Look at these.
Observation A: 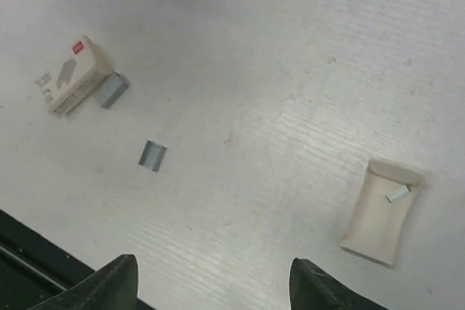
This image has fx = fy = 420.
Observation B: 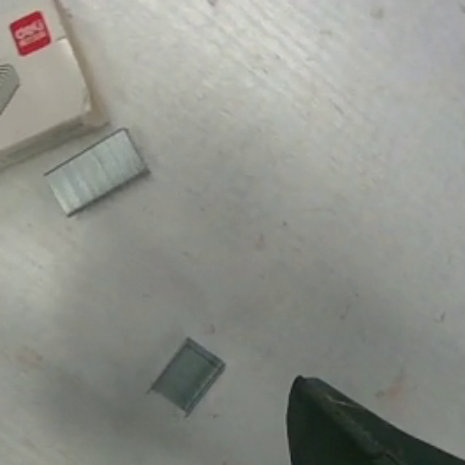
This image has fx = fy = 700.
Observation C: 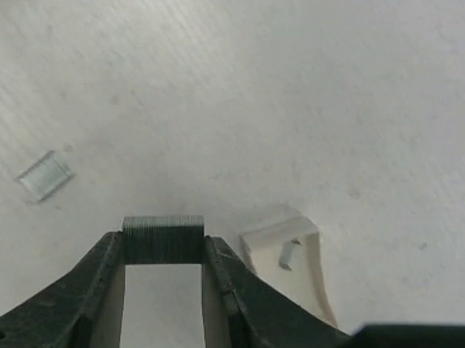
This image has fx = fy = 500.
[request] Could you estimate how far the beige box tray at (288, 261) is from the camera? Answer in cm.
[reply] Approximately 21.6 centimeters.
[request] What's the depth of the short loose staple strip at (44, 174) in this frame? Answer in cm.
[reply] Approximately 19.7 centimeters.
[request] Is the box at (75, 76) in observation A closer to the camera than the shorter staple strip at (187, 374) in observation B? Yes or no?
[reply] No.
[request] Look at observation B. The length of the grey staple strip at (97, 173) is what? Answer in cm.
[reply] Approximately 2.5 centimeters.
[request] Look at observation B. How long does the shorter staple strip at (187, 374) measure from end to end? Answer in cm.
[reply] Approximately 1.8 centimeters.
